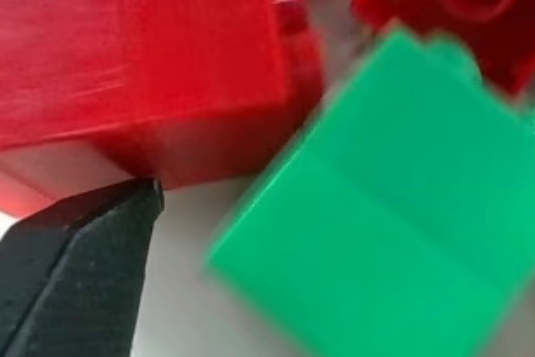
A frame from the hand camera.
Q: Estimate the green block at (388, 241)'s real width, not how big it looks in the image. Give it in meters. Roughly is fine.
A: 0.03m
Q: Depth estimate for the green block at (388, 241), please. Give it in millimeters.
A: 85mm
